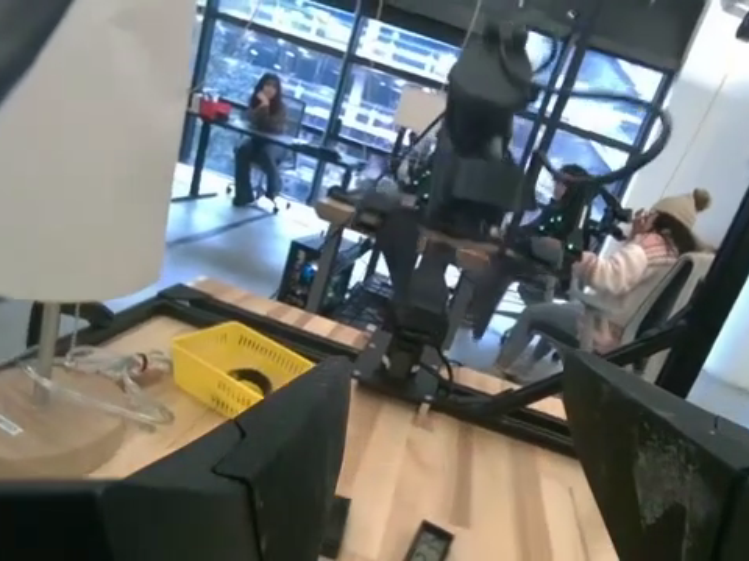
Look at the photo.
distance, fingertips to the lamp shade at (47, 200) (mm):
362
